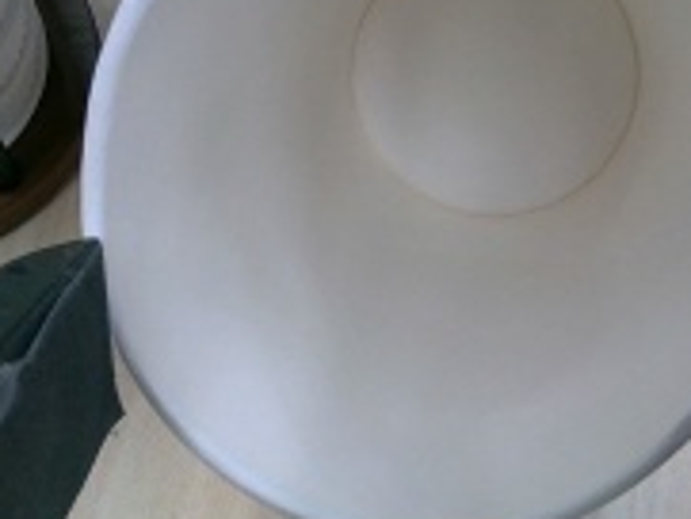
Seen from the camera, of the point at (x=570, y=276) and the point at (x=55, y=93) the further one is the point at (x=55, y=93).
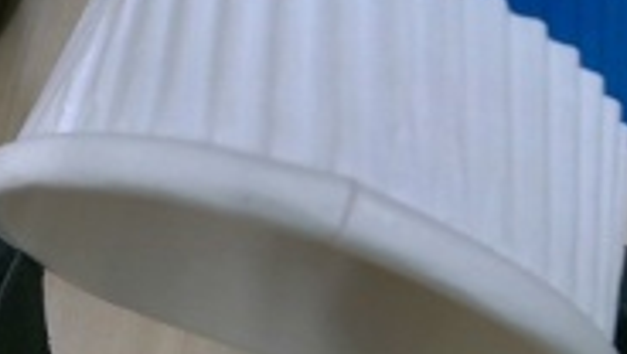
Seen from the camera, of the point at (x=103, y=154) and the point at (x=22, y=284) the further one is the point at (x=22, y=284).
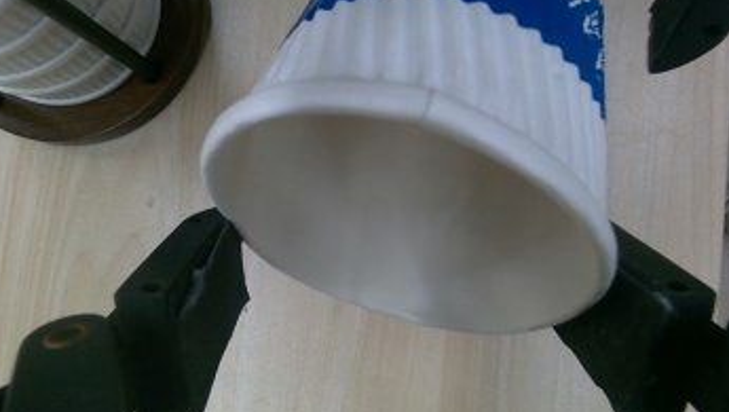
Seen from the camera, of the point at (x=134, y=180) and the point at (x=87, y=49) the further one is the point at (x=134, y=180).
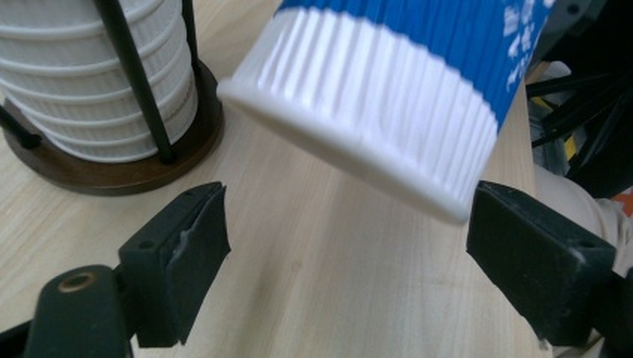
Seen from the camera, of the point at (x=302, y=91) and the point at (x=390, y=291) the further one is the point at (x=390, y=291).
